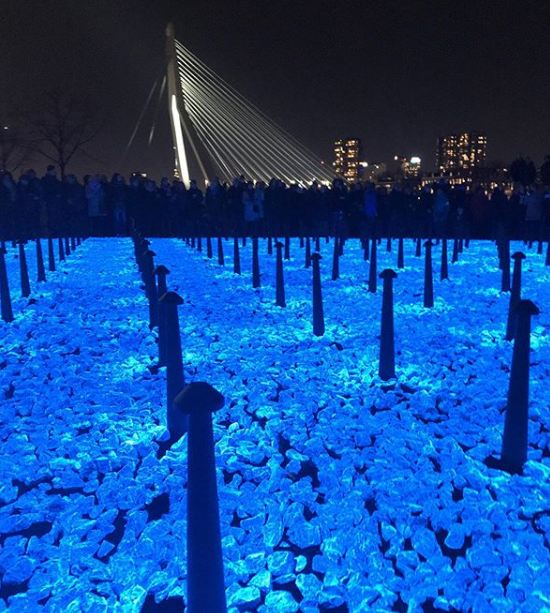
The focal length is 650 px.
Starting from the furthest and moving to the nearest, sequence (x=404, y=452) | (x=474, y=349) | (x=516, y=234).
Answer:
(x=516, y=234) > (x=474, y=349) > (x=404, y=452)

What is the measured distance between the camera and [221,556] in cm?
267

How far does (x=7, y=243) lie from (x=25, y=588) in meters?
24.7

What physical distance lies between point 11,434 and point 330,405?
2666 millimetres

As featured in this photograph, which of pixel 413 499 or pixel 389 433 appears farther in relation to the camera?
pixel 389 433

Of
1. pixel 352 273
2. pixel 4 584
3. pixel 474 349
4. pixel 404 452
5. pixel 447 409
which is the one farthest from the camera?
pixel 352 273

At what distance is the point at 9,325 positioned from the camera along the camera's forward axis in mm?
9438

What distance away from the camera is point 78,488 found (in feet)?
13.9

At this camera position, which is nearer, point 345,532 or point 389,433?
point 345,532

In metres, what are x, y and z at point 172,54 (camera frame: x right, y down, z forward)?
(-7.73, -19.00, 48.69)

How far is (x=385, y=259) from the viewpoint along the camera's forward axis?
18.7m

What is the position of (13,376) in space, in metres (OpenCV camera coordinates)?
(-2.74, 0.73, 6.76)

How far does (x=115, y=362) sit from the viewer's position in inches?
289

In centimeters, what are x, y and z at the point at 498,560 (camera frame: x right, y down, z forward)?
(114, 130, 329)

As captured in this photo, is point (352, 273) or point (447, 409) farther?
point (352, 273)

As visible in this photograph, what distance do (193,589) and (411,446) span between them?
8.42 feet

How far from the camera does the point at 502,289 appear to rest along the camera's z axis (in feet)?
39.3

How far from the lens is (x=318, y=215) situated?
23.5 meters

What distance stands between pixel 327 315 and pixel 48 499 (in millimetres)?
6504

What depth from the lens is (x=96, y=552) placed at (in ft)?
11.4

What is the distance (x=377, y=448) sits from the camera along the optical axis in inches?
188

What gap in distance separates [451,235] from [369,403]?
866 inches

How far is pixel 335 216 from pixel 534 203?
6371mm
